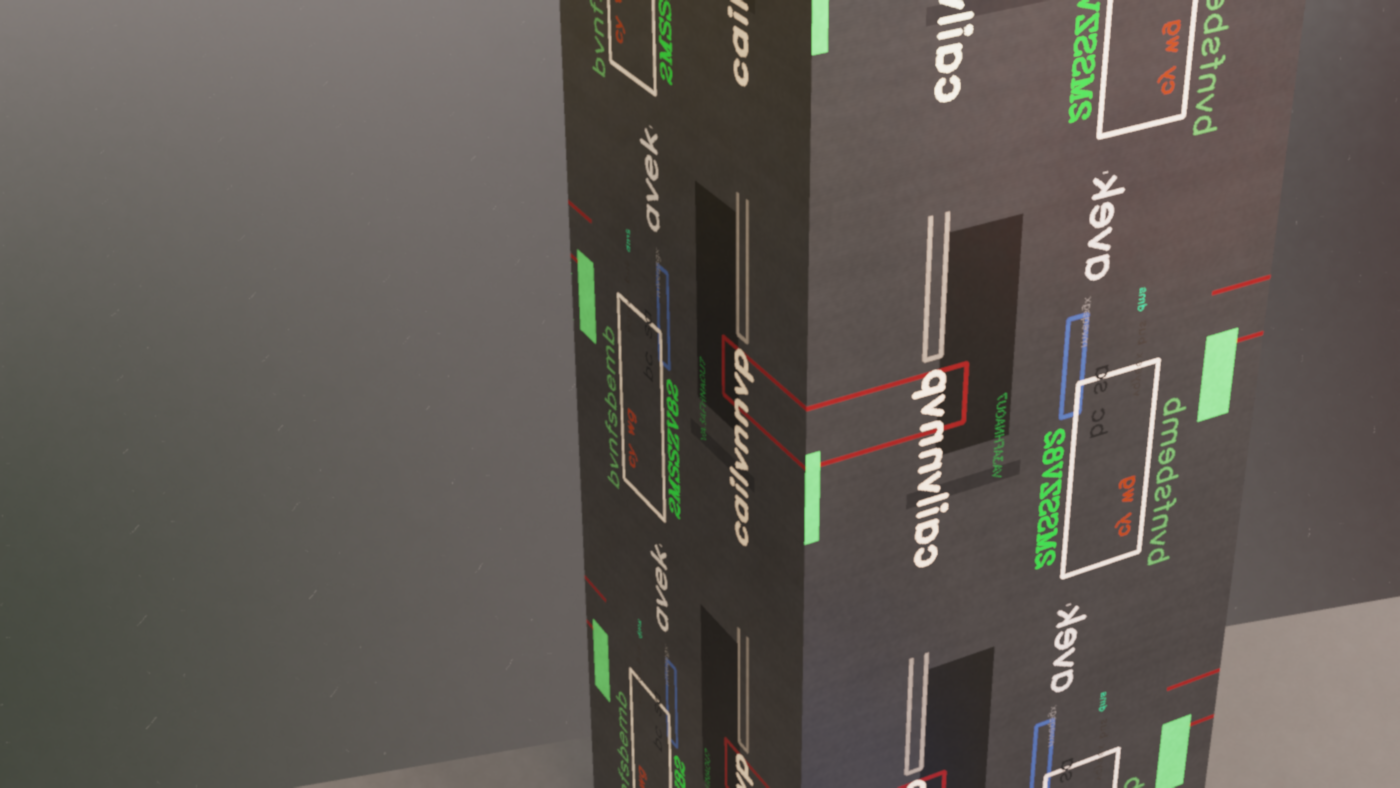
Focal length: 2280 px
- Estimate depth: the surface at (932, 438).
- 294 mm.
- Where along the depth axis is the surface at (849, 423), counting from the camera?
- Approximately 286 mm.
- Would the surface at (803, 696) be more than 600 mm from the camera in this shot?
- no
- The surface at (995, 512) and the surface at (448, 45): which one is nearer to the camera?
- The surface at (995, 512).
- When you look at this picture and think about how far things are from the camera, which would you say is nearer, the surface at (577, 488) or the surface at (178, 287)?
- The surface at (577, 488).
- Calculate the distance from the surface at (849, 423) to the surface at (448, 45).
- My estimate is 3006 mm.
